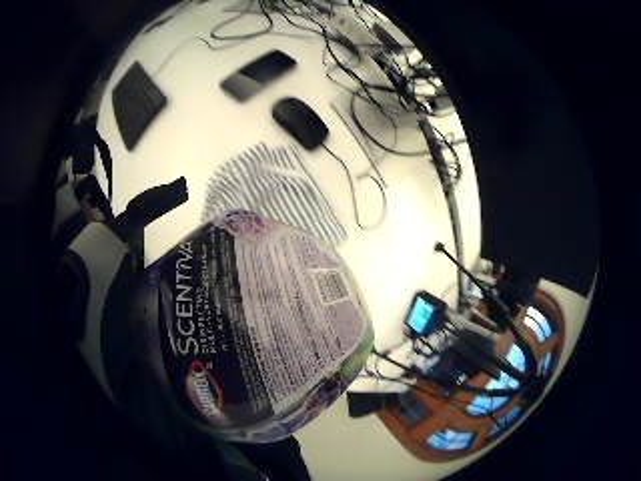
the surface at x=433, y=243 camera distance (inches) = 16.2
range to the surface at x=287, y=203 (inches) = 9.2
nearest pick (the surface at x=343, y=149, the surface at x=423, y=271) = surface at x=343, y=149
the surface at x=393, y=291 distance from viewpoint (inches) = 15.6
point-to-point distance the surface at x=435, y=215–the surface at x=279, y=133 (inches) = 18.2
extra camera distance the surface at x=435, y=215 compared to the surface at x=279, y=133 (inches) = 7.0
